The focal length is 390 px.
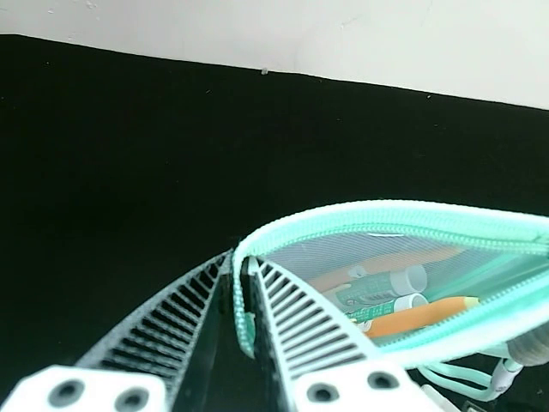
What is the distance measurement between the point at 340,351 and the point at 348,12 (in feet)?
1.185

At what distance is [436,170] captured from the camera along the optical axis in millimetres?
337

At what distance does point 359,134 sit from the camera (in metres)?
0.346

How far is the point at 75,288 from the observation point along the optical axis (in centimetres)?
31.1

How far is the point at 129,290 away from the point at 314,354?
0.257 metres

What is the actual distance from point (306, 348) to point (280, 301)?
0.019m

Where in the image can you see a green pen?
[383, 310]

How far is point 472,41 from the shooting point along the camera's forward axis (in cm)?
36.6

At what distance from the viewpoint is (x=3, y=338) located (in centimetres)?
29.8

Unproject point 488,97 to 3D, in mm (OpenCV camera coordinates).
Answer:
(194, -99, 353)

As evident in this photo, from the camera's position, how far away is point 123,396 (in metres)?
0.072

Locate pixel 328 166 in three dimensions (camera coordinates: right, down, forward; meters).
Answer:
(0.048, -0.035, 0.337)

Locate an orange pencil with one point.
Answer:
(420, 317)

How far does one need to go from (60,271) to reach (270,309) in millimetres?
273

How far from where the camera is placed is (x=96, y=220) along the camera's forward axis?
0.327 m

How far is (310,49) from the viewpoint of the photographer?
0.367m
